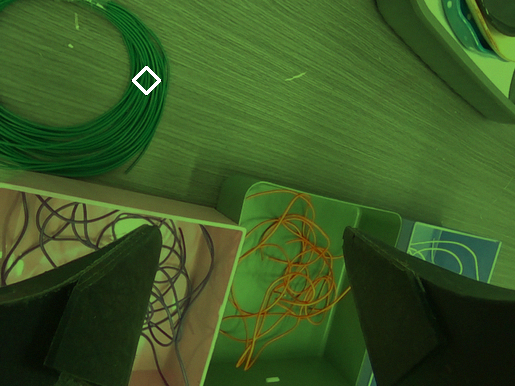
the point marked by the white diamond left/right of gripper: left
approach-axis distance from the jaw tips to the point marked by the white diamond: 14 centimetres
